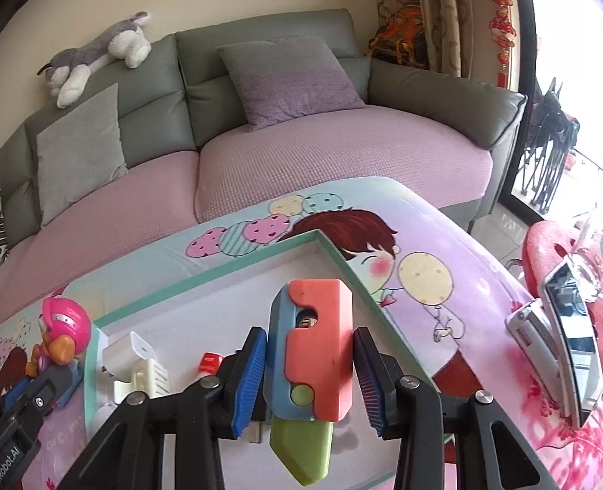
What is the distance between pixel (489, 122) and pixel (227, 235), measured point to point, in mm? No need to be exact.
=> 753 mm
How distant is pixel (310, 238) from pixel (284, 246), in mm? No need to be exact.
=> 29 mm
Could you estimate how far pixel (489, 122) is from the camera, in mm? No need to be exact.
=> 531 mm
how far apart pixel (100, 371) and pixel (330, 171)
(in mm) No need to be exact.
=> 472 mm
